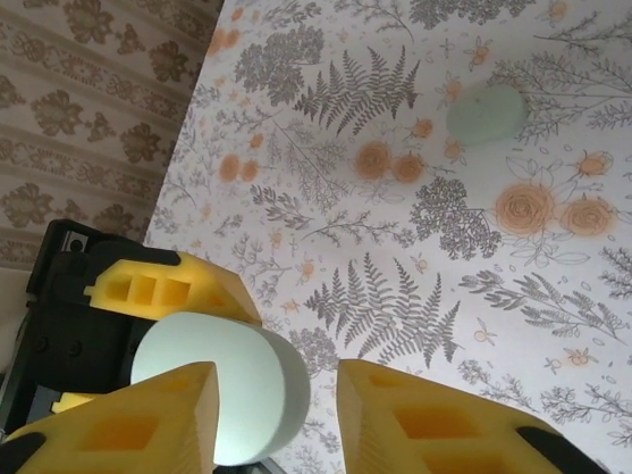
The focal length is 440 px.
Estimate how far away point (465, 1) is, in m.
0.41
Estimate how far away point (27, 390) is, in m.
0.18
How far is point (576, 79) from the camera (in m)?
0.33
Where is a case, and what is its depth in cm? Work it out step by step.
Position in the image: (229, 393)
Endpoints: (165, 318), (291, 440)
Size in the image = sqrt((291 - 165)^2 + (440 - 318)^2) = 175 px
Physical size ≈ 5.4 cm
Depth = focal length * physical size / size in the image = 440 * 5.4 / 175 = 13.6 cm
